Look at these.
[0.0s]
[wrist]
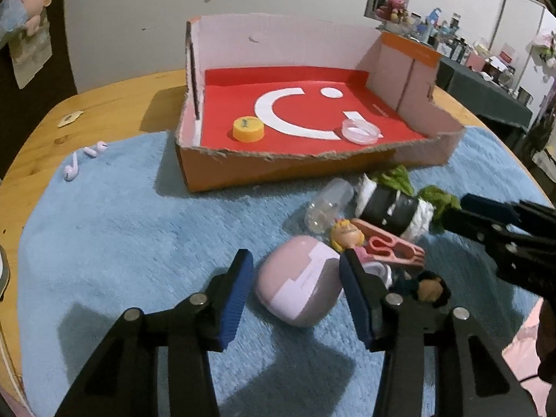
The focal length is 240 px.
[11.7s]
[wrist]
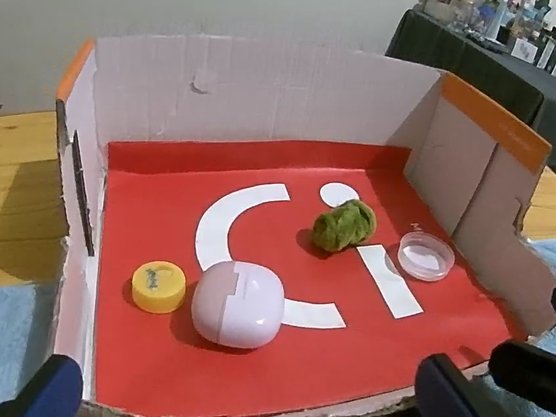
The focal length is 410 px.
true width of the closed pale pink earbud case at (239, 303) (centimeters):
4.6
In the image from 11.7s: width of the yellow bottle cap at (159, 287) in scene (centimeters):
3.1
